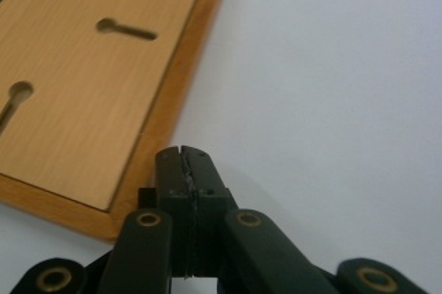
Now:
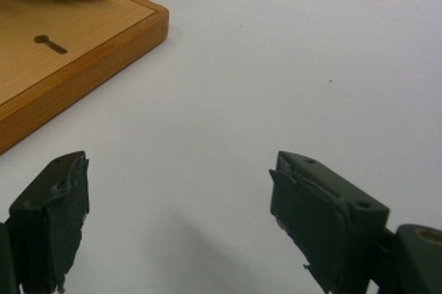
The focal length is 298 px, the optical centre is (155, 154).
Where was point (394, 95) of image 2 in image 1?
out of view
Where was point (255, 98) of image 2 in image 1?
out of view
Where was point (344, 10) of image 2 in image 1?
out of view
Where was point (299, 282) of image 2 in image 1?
out of view
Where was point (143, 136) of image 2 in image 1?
[340, 218]
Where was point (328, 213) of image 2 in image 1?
on the gripper
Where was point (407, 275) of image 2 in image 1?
on the gripper
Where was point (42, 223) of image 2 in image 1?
on the gripper
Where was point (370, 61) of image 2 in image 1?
out of view
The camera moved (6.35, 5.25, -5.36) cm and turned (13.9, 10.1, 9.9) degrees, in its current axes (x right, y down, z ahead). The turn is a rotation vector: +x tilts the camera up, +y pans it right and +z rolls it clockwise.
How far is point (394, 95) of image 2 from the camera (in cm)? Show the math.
In image 1: out of view, so can't triangulate
Depth ≈ 19.8 cm
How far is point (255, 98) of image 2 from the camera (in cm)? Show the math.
In image 1: out of view, so can't triangulate
Depth ≈ 19.2 cm
